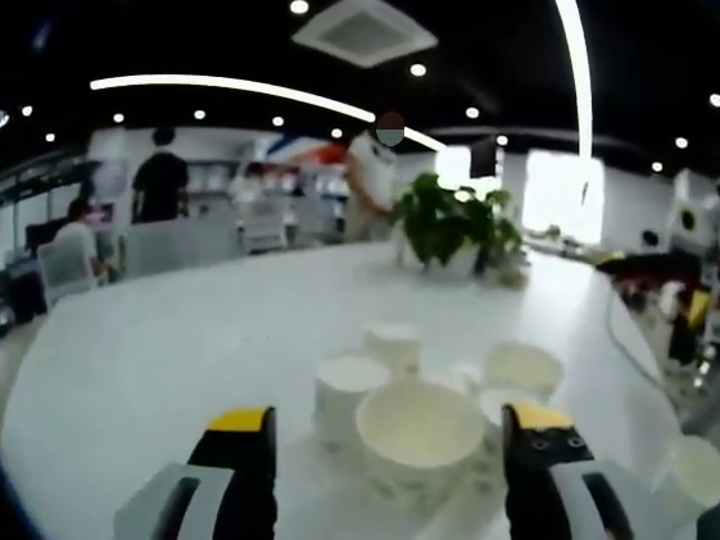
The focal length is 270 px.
From the viewpoint of this photo, the potted plant at pixel 453,227 is 0.7 metres away.
The estimated distance from the potted plant at pixel 453,227 to the paper cups at pixel 421,420 is 0.6 metres.
The distance from the camera to the spot at pixel 200,413 is 0.2 metres.
The depth at the spot at pixel 248,182 is 4.4 metres.
